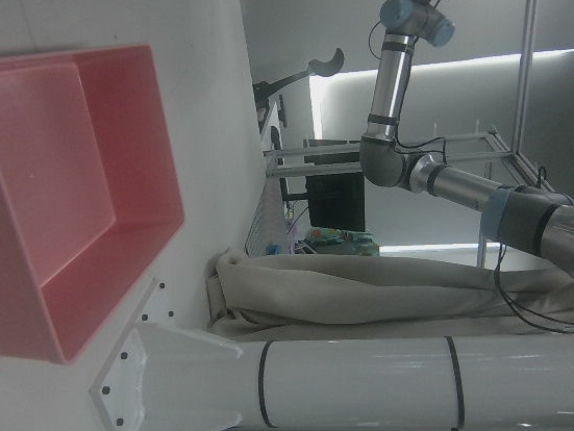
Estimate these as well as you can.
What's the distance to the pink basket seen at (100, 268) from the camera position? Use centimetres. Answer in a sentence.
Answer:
The camera is 54.7 cm from the pink basket seen at (100, 268).
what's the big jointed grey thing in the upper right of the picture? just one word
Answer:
robot
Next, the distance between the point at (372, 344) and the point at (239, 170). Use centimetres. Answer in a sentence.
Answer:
They're about 88.1 cm apart.
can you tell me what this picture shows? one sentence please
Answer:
it's a sideways view of a lab-like room with an open pink container on a pale surface, a grey robot arm, some beige cloth and a white tube with black bands.
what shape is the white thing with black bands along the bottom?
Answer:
it's a long cylinder that flares out at its left end.
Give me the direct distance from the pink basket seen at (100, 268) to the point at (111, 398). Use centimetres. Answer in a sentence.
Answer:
That's roughly 18.9 cm.
